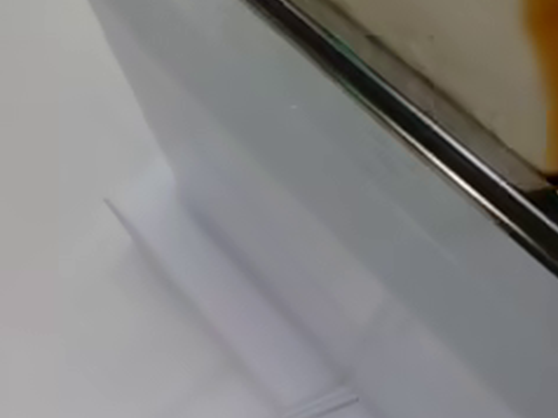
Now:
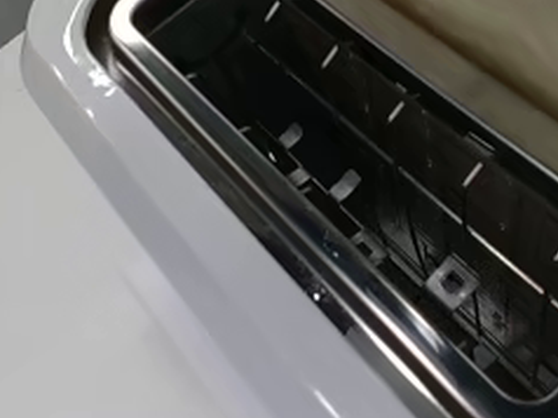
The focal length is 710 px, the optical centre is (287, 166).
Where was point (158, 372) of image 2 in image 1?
[145, 289]
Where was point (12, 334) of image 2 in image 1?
out of view
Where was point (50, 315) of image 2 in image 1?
[24, 236]
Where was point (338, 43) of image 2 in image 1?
moved
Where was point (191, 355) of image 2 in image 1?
[179, 273]
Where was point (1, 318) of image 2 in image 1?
out of view
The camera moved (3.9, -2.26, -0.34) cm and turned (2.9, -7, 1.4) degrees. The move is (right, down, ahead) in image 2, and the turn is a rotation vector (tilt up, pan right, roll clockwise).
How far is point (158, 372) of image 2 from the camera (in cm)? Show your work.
In image 1: (145, 289)
Lens distortion: small
Without the rotation = (145, 289) rotated by (-2.9, 7, -1.4) degrees = (236, 326)
Disparity in x = 236 - 158 = 78 px
Pixels from centre = 236 - 287 = -51 px
Depth = (focal length * move right - pixels from centre * move ahead) / disparity = (710 * 3.9 - (-51) * (-0.34)) / 78 = (2769 - 17.34) / 78 = 2751.66 / 78 = 35.3 cm
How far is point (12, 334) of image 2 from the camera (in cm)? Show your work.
In image 1: out of view, so can't triangulate
Depth ≈ 38.8 cm
